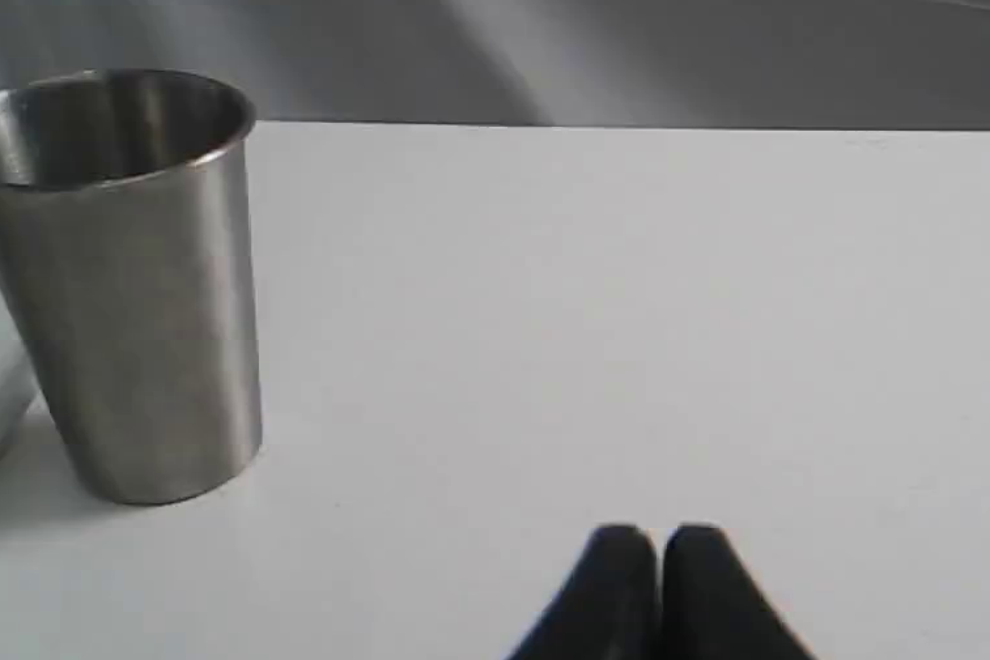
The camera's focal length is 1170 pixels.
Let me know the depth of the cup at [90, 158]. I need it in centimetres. Somewhere near 39.0 centimetres.
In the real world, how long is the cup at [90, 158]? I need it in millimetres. I make the cup at [90, 158] about 140 millimetres.
